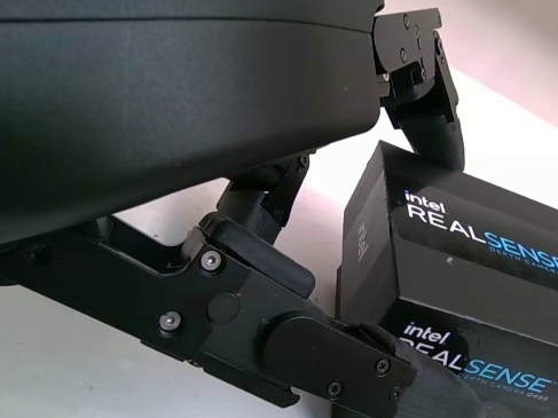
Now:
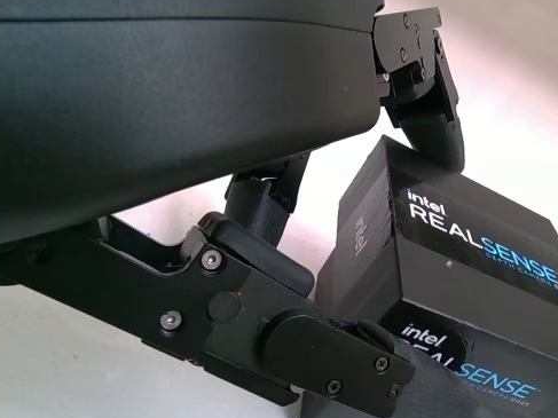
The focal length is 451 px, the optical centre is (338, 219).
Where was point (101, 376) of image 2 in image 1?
[131, 408]
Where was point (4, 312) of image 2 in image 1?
[20, 343]
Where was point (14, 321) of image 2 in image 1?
[32, 353]
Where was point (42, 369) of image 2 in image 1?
[69, 406]
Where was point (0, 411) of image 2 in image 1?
out of view
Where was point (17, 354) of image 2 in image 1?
[40, 392]
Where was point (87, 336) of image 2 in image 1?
[112, 363]
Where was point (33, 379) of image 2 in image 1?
out of view
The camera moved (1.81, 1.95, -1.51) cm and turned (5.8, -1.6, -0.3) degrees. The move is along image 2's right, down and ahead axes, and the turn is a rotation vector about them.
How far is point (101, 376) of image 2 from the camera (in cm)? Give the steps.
Match in image 1: (131, 408)
Lens distortion: small
Without the rotation = (131, 408) rotated by (-5.8, 1.6, 0.3) degrees = (135, 460)
Disparity in y = 460 - 376 = 84 px
Pixels from centre = 460 - 219 = 241 px
Depth = (focal length * move down - pixels from centre * move ahead) / disparity = (451 * 1.95 - 241 * (-1.51)) / 84 = (879.45 - (-363.91)) / 84 = 1243.36 / 84 = 14.8 cm
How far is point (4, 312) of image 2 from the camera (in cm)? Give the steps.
Match in image 1: (20, 343)
Lens distortion: small
Without the rotation = (20, 343) rotated by (-5.8, 1.6, 0.3) degrees = (28, 389)
Disparity in y = 389 - 312 = 77 px
Pixels from centre = 389 - 219 = 170 px
Depth = (focal length * move down - pixels from centre * move ahead) / disparity = (451 * 1.95 - 170 * (-1.51)) / 77 = (879.45 - (-256.7)) / 77 = 1136.15 / 77 = 14.8 cm
